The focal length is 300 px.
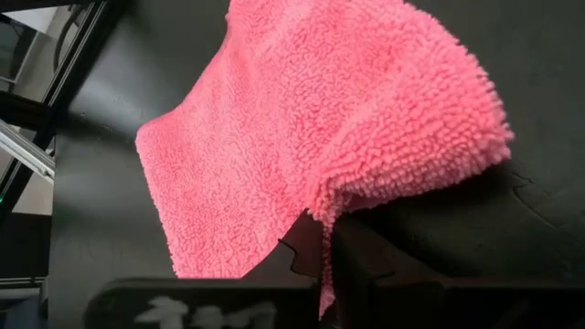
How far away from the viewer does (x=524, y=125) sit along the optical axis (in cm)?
9.3

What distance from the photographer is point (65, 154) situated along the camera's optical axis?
381 millimetres

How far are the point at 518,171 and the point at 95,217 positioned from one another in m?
0.32

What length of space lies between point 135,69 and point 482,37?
12.21 inches

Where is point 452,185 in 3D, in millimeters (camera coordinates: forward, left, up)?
(101, -55, -7)

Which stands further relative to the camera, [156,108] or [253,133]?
[156,108]

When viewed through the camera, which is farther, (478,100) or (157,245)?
(157,245)

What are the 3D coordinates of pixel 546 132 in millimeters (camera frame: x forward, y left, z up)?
(89, -77, 10)

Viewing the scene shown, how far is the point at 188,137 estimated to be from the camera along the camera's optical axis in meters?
0.18

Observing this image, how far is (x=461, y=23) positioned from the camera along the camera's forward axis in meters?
0.11

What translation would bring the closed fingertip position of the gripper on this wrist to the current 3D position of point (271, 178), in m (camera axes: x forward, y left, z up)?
(0.021, 0.021, 0.013)

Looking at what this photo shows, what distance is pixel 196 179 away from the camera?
0.17 meters

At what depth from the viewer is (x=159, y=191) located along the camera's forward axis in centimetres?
18.0

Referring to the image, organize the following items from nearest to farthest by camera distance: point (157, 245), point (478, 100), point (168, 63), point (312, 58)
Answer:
point (478, 100) → point (312, 58) → point (157, 245) → point (168, 63)

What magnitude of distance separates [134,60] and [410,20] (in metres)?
0.31

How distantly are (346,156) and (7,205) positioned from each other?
63.7cm

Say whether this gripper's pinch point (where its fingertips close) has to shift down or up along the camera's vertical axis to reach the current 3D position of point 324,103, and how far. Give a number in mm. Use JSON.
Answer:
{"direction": "up", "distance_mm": 43}

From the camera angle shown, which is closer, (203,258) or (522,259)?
(522,259)

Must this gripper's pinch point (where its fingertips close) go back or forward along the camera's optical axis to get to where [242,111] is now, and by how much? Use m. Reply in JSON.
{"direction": "forward", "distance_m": 0.044}

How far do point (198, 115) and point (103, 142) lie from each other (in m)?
0.19

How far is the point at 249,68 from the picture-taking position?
6.08 inches

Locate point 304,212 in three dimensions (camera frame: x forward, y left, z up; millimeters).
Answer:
(96, -4, -15)

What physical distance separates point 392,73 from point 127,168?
9.67 inches

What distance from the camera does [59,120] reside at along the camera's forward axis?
43.1cm

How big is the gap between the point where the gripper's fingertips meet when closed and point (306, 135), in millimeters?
32

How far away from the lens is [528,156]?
3.56 inches

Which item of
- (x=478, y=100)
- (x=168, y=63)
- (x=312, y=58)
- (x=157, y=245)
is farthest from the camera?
(x=168, y=63)
